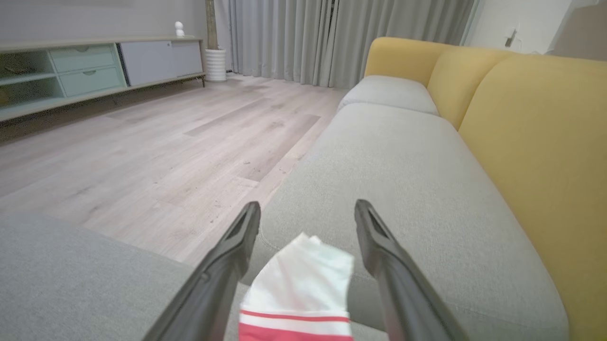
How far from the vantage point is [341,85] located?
3148 mm

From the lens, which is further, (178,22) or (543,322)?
(178,22)

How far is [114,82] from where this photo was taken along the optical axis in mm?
1711

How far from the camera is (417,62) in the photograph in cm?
204.0

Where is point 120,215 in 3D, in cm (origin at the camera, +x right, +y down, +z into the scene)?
(-70.4, 9.8, 88.2)

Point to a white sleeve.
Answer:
(298, 275)

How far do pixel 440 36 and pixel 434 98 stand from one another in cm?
149.7

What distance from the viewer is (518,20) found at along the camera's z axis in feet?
4.484

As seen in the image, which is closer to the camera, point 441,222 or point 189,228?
point 441,222

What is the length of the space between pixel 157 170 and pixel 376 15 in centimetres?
289.4

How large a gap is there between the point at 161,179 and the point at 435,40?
310.1 cm

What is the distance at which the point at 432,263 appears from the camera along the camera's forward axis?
37.6cm

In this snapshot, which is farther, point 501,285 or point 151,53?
point 151,53

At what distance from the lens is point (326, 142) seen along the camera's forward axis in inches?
29.66

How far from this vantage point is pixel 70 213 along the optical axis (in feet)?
2.841

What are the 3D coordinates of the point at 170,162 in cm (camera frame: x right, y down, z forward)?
(-70.7, -14.5, 123.0)

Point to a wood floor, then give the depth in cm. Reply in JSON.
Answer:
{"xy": [142, 141], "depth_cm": 139.7}

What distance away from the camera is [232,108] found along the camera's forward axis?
208.8cm

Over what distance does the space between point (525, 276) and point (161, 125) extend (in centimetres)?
193.9
